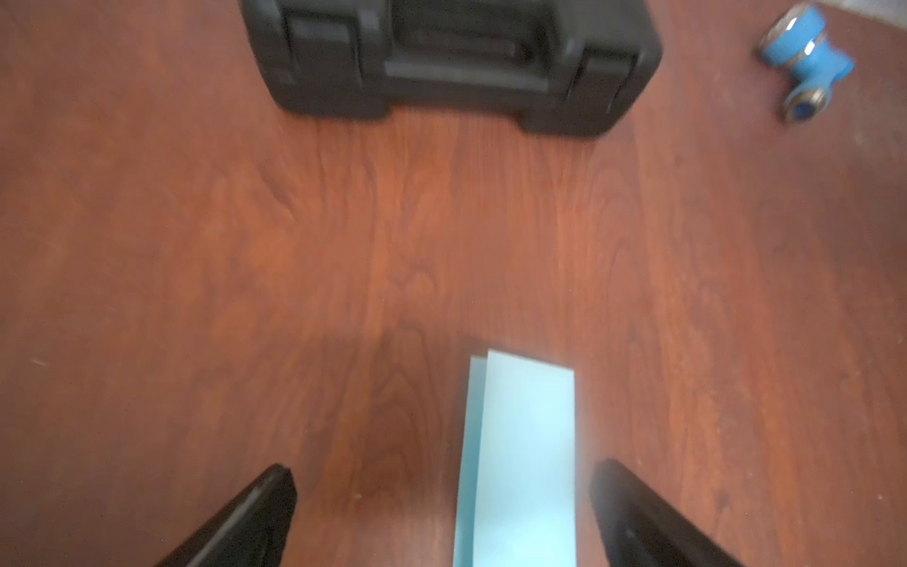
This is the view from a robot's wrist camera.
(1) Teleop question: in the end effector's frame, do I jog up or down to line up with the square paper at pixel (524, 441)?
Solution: down
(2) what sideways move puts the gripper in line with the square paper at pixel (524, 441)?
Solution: 1.4 inches to the right
